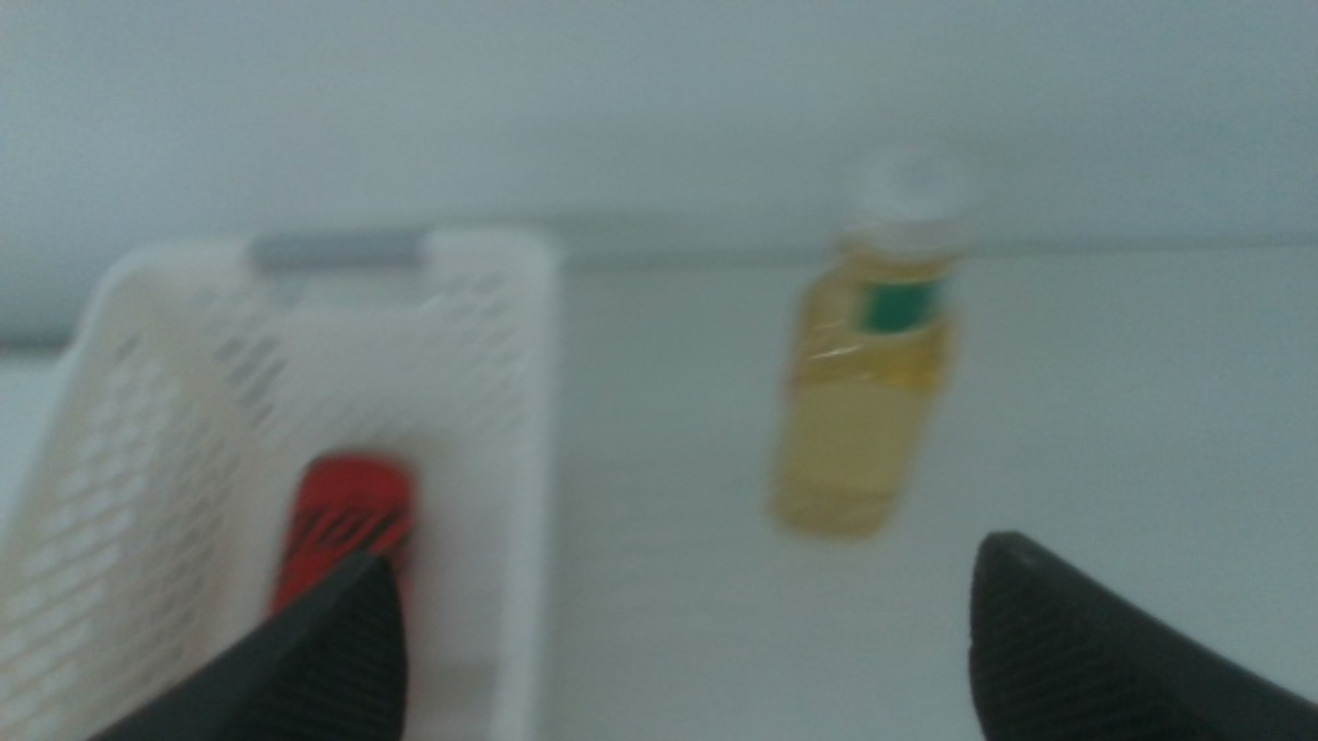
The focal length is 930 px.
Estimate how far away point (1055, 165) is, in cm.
52.4
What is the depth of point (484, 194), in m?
0.54
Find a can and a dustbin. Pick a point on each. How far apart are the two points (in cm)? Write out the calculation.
Can: at (347, 530), depth ≈ 43.0 cm
Dustbin: at (495, 412), depth ≈ 46.4 cm
Offset in the image plane ≈ 8.1 cm
Depth offset = 46.4 - 43.0 = 3.4 cm
Distance = √(offset in the image plane² + depth offset²) = √(8.1² + 3.4²) = 8.8 cm
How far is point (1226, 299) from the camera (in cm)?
56.1
